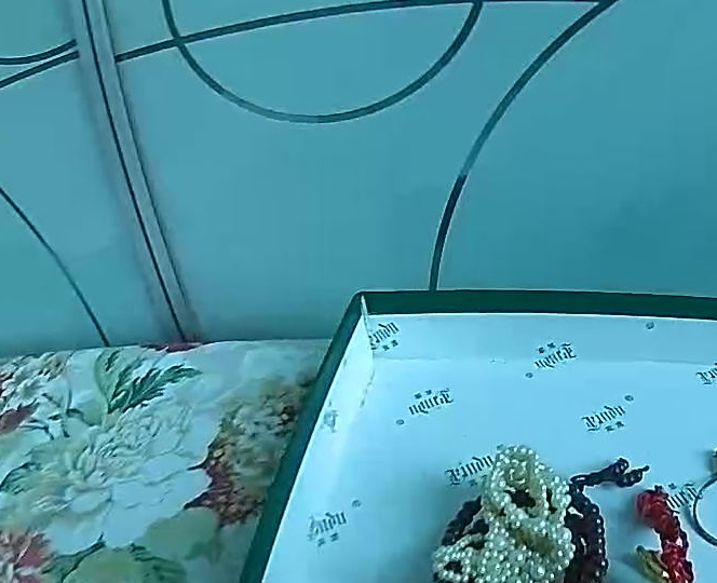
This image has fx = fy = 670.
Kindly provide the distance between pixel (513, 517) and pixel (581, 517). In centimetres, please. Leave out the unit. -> 2.2
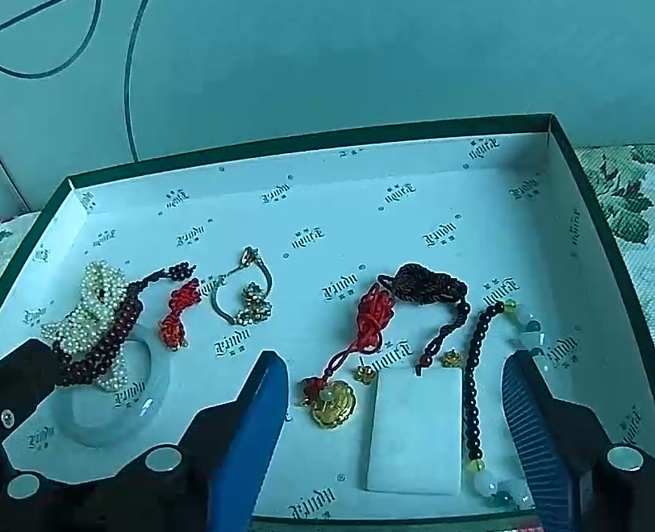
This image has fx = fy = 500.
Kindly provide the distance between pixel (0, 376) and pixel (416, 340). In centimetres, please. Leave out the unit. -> 16.7
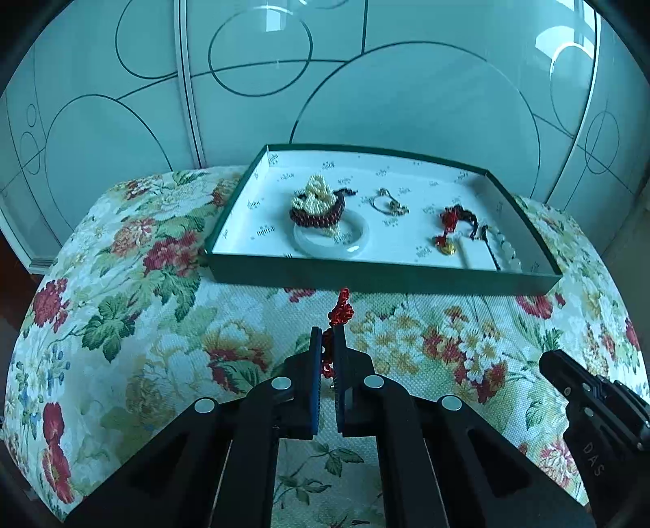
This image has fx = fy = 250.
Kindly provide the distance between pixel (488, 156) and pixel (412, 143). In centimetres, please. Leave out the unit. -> 15.1
